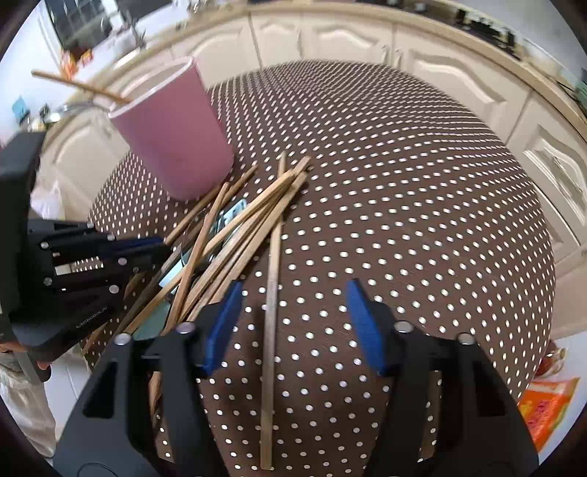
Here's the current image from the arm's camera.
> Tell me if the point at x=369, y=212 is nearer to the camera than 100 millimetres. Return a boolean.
false
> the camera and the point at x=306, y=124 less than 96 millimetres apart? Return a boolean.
false
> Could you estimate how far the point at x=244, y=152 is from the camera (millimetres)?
198 millimetres.
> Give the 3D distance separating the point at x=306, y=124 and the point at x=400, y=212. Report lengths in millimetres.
My estimate is 125 millimetres.
